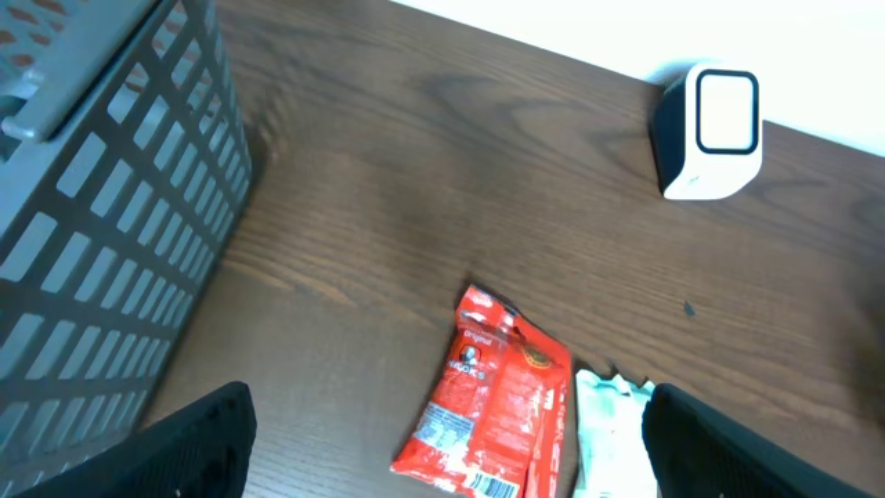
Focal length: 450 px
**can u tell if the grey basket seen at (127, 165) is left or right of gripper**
left

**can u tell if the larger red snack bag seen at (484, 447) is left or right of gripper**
right

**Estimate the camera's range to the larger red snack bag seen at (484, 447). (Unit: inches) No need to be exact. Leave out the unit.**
14

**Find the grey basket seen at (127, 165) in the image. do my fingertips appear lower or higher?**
lower

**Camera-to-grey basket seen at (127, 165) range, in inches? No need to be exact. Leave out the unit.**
8

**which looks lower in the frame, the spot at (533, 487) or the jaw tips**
the spot at (533, 487)

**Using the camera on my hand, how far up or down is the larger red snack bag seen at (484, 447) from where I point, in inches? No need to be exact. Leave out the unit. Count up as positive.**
-9

